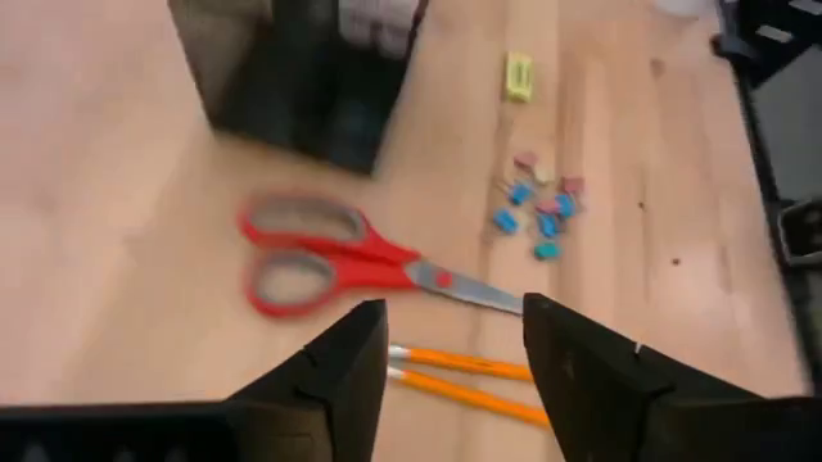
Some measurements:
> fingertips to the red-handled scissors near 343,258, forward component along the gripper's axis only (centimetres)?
I'd say 12.0 centimetres.
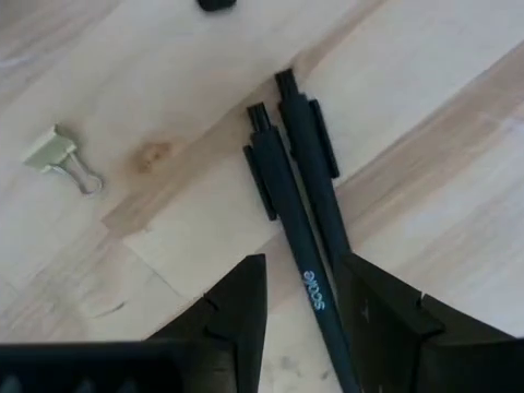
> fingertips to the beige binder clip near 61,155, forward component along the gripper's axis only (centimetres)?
I'd say 2.5 centimetres.
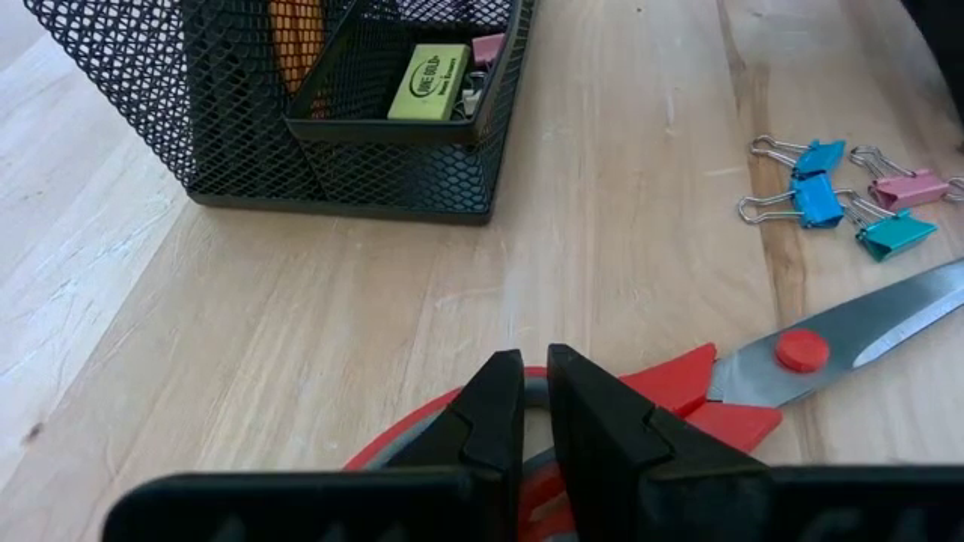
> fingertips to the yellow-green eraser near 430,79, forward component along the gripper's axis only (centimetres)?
I'd say 10.7 centimetres.
